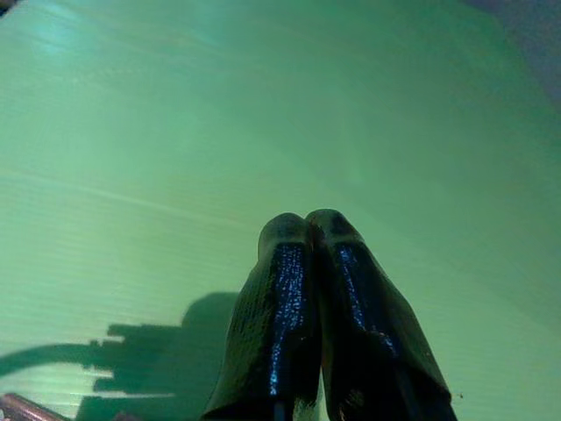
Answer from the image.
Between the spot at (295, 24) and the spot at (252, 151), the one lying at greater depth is the spot at (295, 24).
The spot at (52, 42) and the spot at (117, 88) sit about 4.3 centimeters from each other.
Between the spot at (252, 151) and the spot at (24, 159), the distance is 10.0 centimeters.
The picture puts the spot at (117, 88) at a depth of 18.1 centimeters.
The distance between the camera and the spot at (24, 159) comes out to 14.3 centimeters.
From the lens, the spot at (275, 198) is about 17.4 centimeters away.
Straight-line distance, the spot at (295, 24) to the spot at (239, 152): 15.9 centimeters.
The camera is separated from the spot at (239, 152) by 18.4 centimeters.
